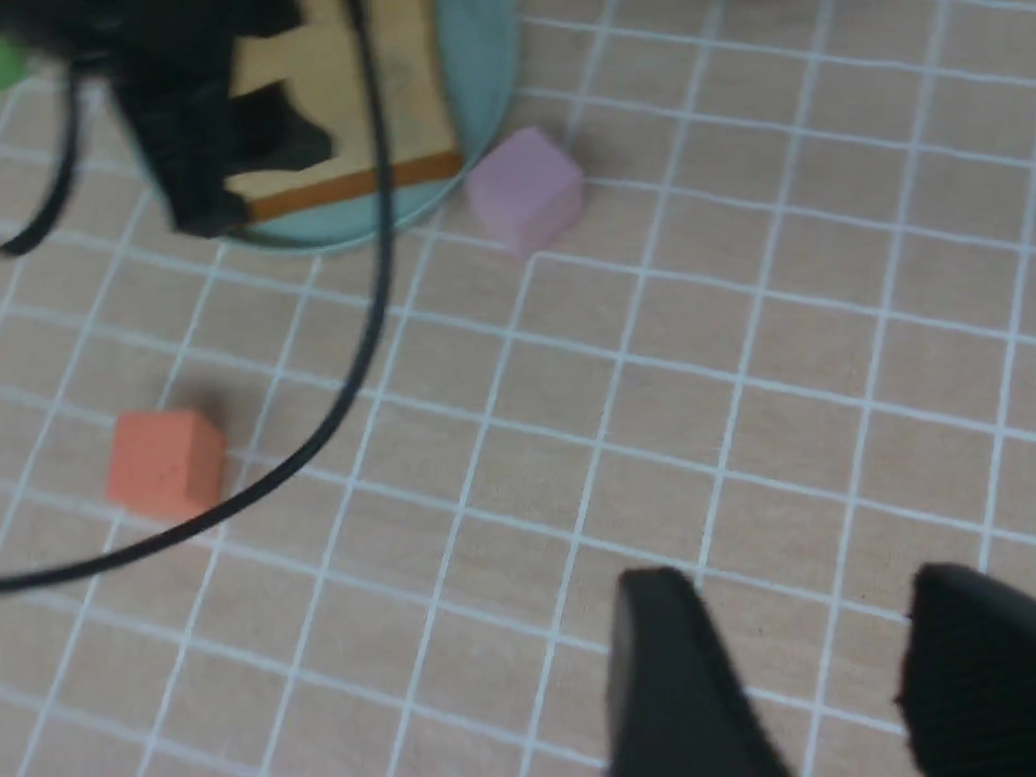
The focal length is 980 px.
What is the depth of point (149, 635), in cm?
41.2
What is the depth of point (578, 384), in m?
0.412
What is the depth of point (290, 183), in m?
0.445
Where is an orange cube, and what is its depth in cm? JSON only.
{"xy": [166, 462], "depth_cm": 39.9}
